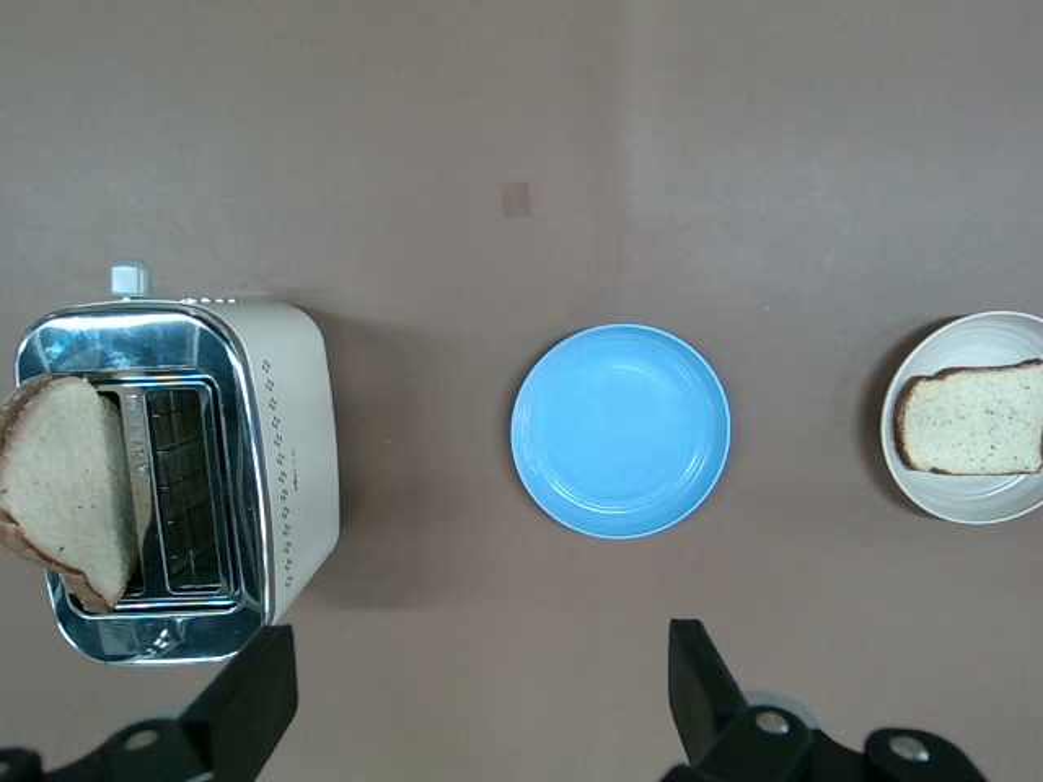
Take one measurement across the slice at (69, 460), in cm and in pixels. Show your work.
True size ~ 13.3 cm
Edges: (69, 378), (69, 590)
Apparent size = 590 - 378 = 212 px
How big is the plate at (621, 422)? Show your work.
True size ~ 19.8 cm
Edges: (512, 431), (729, 431)
Apparent size = 729 - 512 = 217 px
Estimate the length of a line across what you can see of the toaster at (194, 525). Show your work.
True size ~ 24.4 cm
Edges: (161, 301), (215, 658)
Apparent size = sqrt((215 - 161)**2 + (658 - 301)**2) = 361 px
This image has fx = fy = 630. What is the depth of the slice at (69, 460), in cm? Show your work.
Depth = focal length * true size / apparent size = 630 * 13.3 / 212 = 39.5 cm
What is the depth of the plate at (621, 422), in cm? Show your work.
Depth = focal length * true size / apparent size = 630 * 19.8 / 217 = 57.5 cm
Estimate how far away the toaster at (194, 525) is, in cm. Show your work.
Depth = focal length * true size / apparent size = 630 * 24.4 / 361 = 42.6 cm
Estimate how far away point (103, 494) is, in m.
0.404
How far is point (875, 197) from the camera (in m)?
0.560
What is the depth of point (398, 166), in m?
0.553
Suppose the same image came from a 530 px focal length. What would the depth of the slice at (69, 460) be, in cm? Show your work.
Depth = focal length * true size / apparent size = 530 * 13.3 / 212 = 33.2 cm
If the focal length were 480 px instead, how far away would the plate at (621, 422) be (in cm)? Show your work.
Depth = focal length * true size / apparent size = 480 * 19.8 / 217 = 43.8 cm
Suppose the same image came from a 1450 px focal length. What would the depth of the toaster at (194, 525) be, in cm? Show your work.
Depth = focal length * true size / apparent size = 1450 * 24.4 / 361 = 98.0 cm
